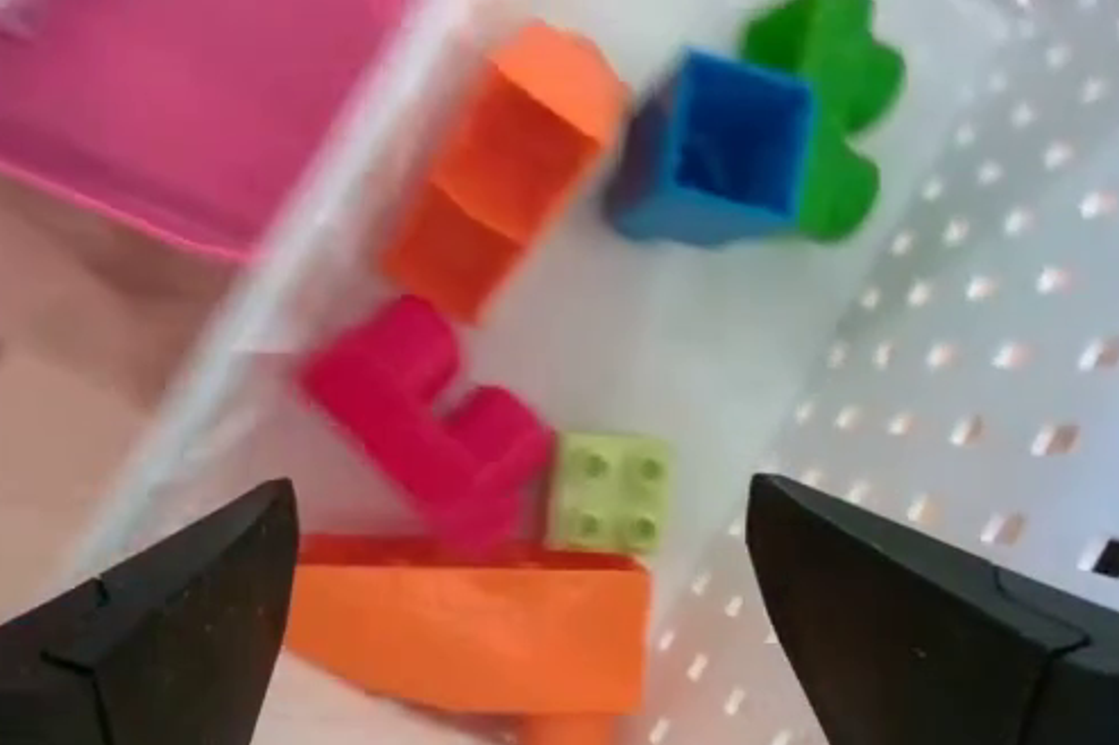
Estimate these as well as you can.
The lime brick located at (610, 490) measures 3.4 cm across.
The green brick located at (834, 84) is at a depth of 18.7 cm.
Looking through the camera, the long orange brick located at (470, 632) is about 19.1 cm away.
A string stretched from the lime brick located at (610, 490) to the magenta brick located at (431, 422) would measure 5.7 cm.
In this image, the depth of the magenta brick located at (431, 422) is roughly 18.5 cm.
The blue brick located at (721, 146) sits 18.8 cm from the camera.
